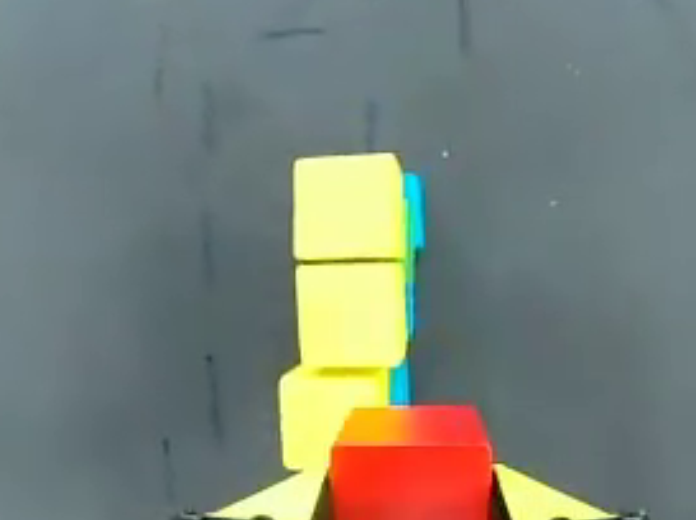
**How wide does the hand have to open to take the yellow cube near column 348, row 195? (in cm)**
Around 3.3 centimetres.

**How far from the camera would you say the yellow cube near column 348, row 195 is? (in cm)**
Around 15.7 centimetres.

